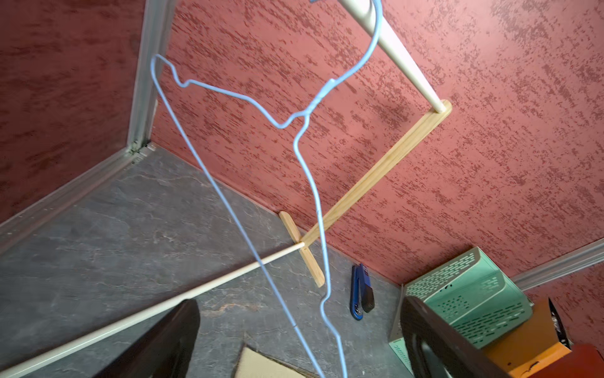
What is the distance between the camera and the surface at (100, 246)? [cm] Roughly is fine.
Roughly 35 centimetres from the viewpoint.
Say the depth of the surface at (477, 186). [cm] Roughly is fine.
54 centimetres from the camera.
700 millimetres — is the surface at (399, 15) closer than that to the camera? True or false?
true
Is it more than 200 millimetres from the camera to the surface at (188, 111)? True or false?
true
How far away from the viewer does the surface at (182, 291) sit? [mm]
Maybe 382 millimetres.
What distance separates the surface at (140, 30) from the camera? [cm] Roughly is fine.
Somewhere near 40 centimetres.
